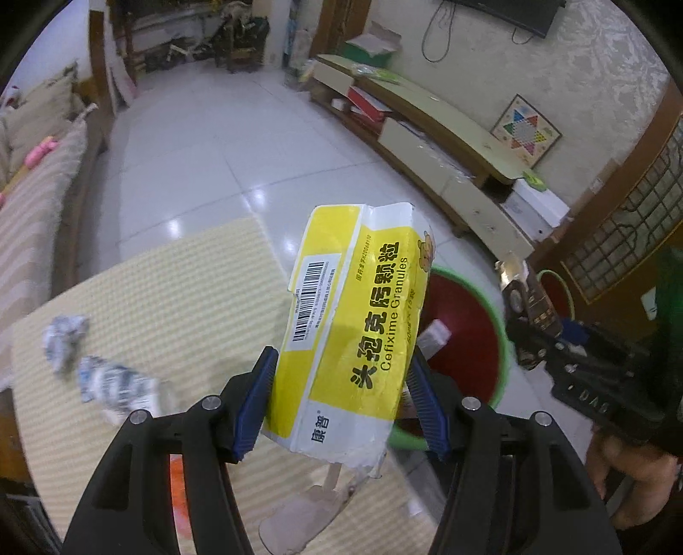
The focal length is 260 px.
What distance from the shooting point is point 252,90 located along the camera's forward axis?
5.396ft

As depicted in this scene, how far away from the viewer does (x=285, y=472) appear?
0.21 meters

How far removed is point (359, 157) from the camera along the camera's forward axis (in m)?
1.29

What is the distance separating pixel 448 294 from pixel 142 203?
122.4 cm

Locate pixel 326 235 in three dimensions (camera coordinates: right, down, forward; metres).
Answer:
(-0.007, -0.023, 0.116)

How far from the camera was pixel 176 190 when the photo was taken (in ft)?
3.09

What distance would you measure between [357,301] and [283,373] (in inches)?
1.56

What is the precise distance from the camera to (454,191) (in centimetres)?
102.1

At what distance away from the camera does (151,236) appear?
2.640 ft

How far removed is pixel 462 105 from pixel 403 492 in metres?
1.63

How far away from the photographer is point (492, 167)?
801mm

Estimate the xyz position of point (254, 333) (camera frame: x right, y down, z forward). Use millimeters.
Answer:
(-99, 51, 282)

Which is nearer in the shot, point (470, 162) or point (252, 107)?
point (470, 162)

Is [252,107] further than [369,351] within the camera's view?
Yes

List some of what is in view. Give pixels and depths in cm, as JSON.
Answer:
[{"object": "table", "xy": [179, 299], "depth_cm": 28.0}, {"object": "yellow medicine box", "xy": [359, 325], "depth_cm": 9.6}]

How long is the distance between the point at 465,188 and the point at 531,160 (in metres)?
0.44

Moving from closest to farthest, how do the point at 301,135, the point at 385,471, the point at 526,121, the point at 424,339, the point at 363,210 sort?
1. the point at 363,210
2. the point at 385,471
3. the point at 424,339
4. the point at 526,121
5. the point at 301,135

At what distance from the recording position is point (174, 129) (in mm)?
1203
